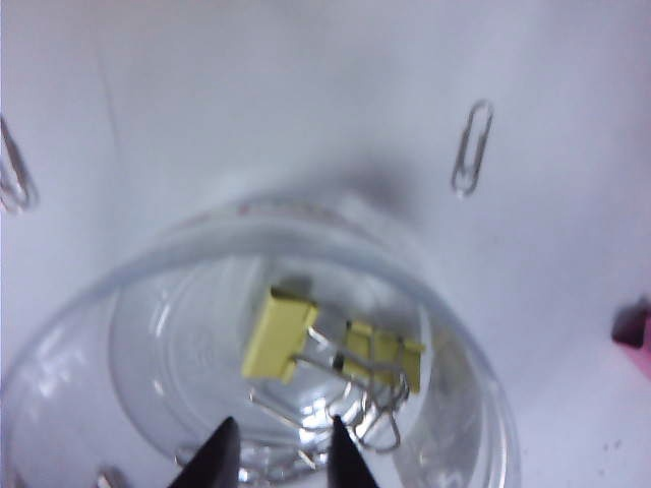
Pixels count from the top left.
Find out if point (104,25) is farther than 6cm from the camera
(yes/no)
Yes
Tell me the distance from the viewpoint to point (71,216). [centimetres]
I'd say 13.6cm.
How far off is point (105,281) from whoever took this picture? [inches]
5.5in or so.
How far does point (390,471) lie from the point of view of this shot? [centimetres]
The depth is 16.3cm.
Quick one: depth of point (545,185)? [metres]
Looks like 0.149m.
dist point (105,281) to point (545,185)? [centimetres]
It's about 14.0cm.
